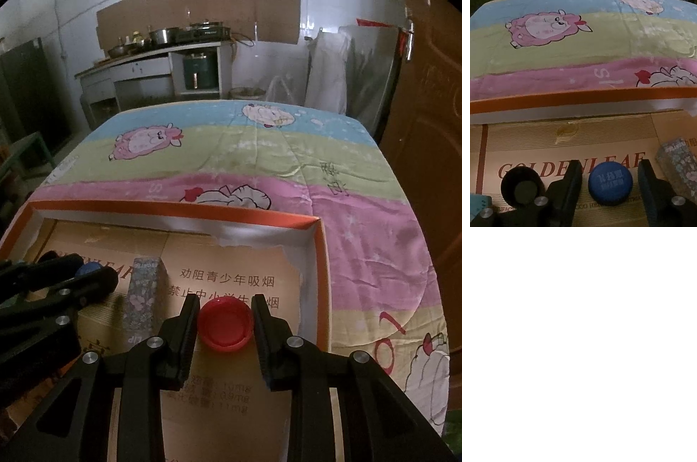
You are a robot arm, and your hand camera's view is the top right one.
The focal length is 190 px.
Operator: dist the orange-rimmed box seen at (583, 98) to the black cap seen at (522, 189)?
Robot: Looks like 7.9cm.
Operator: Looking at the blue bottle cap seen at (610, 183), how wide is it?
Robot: Looks like 2.9cm.
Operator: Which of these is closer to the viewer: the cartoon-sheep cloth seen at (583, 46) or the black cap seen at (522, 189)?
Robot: The black cap sits closer.
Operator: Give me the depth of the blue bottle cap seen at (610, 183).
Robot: That's 11.5cm.
